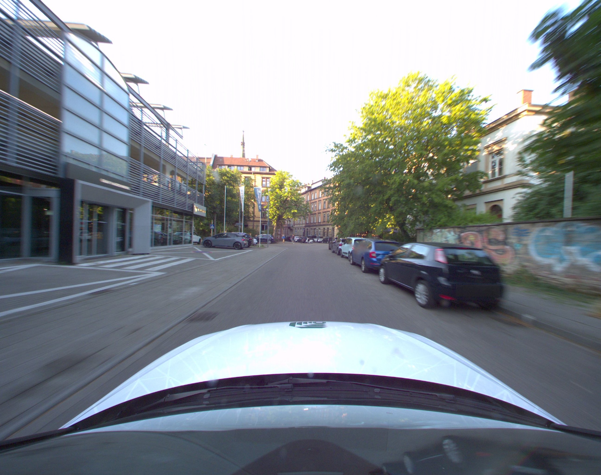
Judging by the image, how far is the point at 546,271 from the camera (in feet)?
23.0

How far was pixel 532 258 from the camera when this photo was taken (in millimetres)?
7470

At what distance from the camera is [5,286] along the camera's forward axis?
5.41 m

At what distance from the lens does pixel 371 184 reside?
15806 millimetres

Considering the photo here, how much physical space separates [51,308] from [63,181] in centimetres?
834

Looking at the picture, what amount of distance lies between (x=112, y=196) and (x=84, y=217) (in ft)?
4.30

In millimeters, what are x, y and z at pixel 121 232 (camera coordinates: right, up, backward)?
(-9640, 177, -11856)

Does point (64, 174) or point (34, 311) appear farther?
point (64, 174)

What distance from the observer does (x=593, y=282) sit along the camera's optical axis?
587 cm

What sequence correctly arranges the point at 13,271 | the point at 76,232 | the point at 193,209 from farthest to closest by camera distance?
the point at 193,209, the point at 76,232, the point at 13,271

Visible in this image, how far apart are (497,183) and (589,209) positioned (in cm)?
1265

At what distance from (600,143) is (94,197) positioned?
48.1ft

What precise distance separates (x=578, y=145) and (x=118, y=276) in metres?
11.5

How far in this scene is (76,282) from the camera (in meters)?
6.30

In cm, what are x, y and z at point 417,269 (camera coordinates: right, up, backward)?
(271, -80, -540)

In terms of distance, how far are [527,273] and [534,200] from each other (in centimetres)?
533

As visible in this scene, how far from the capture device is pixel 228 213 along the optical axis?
99.1ft

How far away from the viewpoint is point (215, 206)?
28.5 m

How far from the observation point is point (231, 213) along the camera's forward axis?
28643mm

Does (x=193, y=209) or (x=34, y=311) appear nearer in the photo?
(x=34, y=311)

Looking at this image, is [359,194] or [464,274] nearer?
[464,274]

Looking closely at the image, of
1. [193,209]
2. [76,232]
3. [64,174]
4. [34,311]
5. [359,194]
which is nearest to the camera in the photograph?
[34,311]

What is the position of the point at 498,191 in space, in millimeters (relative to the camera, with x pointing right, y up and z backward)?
(13810, 3127, -16053)
